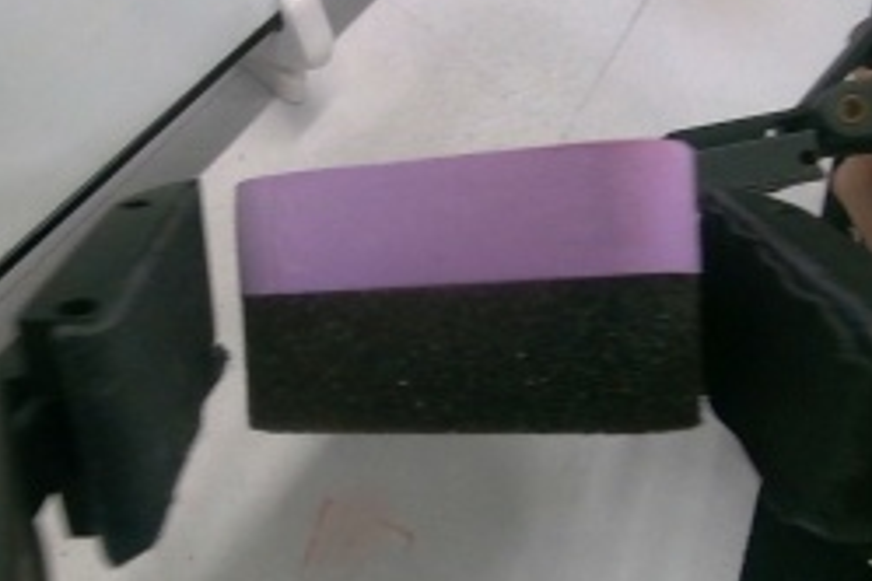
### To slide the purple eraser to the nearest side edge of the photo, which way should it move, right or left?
right

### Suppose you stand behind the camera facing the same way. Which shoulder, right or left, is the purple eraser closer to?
right

